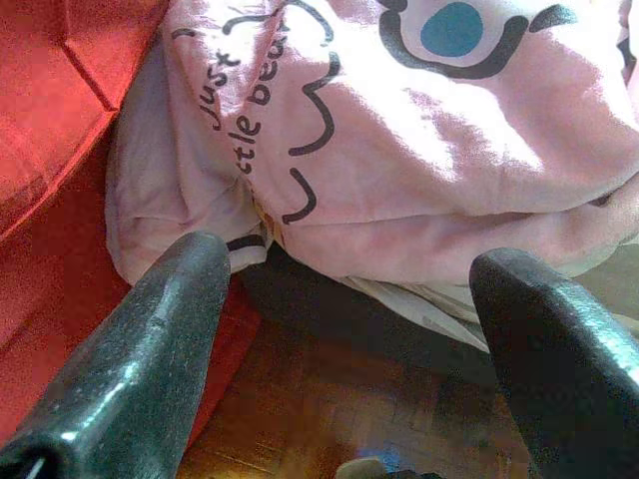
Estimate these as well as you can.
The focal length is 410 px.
Compute the depth of the point at (323,92) in camera coordinates. Use a full sentence. -> The depth of the point at (323,92) is 186 millimetres.
Need the closer of the point at (251,176) and the point at (41,24) to the camera. Use a full sentence. -> Comparing the point at (251,176) with the point at (41,24), the nearer to the camera is the point at (41,24).
Which of the point at (433,449) or the point at (495,297) is the shorter distance from the camera? Use a full sentence. -> Comparing how far the point at (433,449) and the point at (495,297) are from the camera, the nearer is the point at (495,297).
How far off is the point at (569,293) from whoever took this picture? Use a full sentence. -> The photo places the point at (569,293) at a depth of 70 millimetres.
From this vantage point, how far off is the point at (317,397)? Use a full sentence. -> Judging by eye, the point at (317,397) is 529 millimetres from the camera.
